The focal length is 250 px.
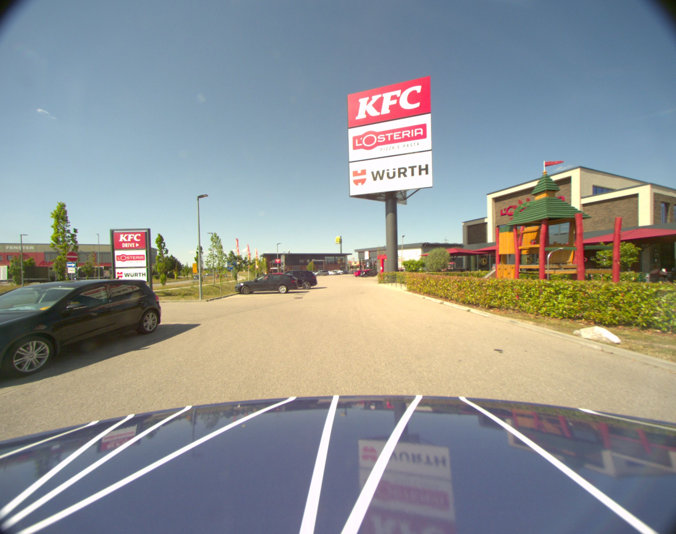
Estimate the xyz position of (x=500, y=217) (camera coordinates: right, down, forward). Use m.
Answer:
(17.72, -5.38, 27.07)

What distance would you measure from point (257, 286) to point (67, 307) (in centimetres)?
1314

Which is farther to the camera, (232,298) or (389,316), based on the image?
(232,298)

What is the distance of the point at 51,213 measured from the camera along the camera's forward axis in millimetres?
17562

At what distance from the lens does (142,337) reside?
6.21 meters

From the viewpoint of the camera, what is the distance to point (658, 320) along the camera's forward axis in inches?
201

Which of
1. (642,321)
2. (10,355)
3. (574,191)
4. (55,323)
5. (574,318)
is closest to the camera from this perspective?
(10,355)

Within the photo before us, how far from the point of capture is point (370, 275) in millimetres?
49481

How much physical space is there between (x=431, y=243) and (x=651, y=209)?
25795 millimetres

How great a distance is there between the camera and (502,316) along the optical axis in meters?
7.57

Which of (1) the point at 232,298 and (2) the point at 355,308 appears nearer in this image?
(2) the point at 355,308

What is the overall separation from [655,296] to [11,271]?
6390cm

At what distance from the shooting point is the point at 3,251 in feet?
235

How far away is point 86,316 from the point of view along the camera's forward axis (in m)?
4.85

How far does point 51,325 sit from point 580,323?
37.5ft

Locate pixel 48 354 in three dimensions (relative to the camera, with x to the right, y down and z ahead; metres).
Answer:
(-5.03, 1.52, 4.18)

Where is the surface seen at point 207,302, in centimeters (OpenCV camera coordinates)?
(-715, 199, 1336)

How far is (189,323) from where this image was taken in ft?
27.5

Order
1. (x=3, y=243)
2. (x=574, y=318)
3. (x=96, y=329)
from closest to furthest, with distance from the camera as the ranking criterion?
(x=96, y=329), (x=574, y=318), (x=3, y=243)

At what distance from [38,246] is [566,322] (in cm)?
11901

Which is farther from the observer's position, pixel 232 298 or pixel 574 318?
pixel 232 298

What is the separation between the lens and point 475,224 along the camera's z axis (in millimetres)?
29638

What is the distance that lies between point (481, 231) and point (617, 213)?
11129mm
